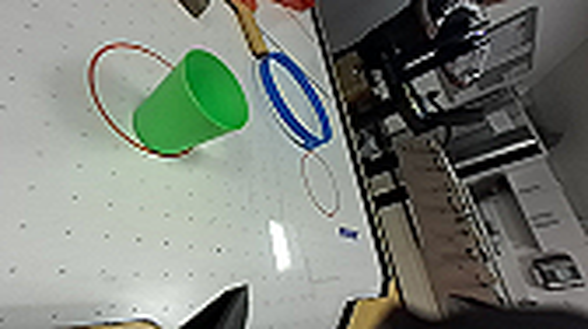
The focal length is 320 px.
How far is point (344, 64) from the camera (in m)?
2.141
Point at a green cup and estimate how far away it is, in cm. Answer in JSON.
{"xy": [187, 103], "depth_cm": 24.9}
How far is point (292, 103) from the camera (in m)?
0.614
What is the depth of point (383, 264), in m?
0.689
